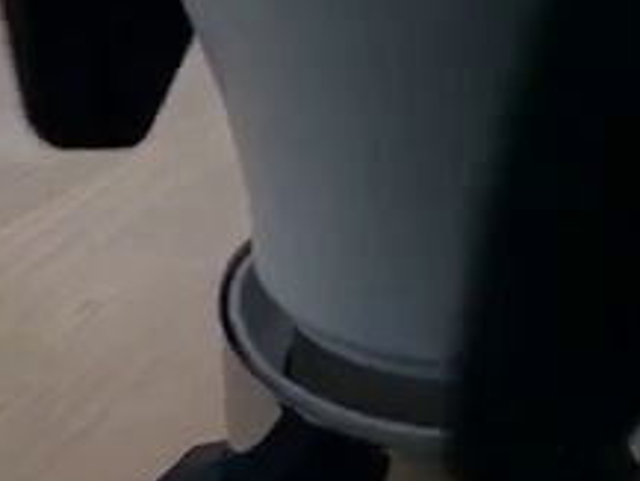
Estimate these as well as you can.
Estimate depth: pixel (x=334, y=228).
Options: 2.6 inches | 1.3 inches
2.6 inches

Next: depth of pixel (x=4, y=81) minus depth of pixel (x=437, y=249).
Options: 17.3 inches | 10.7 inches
10.7 inches

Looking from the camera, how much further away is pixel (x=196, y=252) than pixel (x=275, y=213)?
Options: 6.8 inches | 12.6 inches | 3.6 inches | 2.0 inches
6.8 inches

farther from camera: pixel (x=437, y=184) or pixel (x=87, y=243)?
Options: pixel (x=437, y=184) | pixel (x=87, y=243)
pixel (x=87, y=243)

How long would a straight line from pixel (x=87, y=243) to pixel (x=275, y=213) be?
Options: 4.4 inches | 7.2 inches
7.2 inches

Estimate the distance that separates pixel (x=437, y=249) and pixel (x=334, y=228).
0.3 inches.

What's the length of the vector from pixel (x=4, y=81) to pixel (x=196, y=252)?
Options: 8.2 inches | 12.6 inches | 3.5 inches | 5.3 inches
5.3 inches

